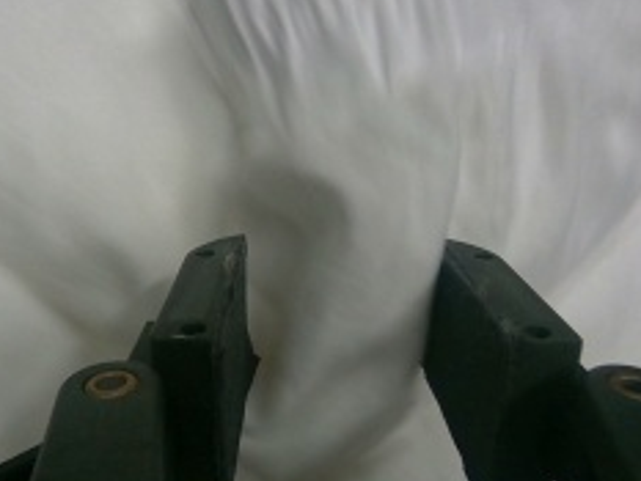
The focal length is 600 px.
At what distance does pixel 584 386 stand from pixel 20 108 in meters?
0.141

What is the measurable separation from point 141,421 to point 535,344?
0.047 meters

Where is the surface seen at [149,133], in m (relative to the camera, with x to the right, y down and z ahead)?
(-0.046, -0.028, 0.158)

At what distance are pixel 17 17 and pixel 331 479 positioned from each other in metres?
0.146

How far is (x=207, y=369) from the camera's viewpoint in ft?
0.245

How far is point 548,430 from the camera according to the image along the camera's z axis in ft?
0.253

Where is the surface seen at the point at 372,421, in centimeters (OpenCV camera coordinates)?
(1.0, 3.6, 11.7)

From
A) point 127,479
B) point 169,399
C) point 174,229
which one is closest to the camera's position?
point 127,479

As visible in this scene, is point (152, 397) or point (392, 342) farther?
point (392, 342)

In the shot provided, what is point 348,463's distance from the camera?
126mm

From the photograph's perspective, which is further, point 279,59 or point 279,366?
point 279,59

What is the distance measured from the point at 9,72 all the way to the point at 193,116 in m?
0.049

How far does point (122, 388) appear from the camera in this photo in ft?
0.229

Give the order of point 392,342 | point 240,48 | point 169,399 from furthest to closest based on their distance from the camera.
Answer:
point 240,48, point 392,342, point 169,399

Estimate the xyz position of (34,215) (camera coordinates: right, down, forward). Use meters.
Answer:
(-0.064, -0.005, 0.130)

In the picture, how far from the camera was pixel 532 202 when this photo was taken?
180mm

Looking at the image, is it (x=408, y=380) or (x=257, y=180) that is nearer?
(x=408, y=380)

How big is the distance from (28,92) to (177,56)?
0.041m

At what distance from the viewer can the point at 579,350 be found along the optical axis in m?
0.075

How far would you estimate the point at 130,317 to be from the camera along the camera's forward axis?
0.426ft

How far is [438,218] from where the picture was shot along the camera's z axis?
0.114m

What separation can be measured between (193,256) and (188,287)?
14mm

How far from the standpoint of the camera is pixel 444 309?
9.9 cm
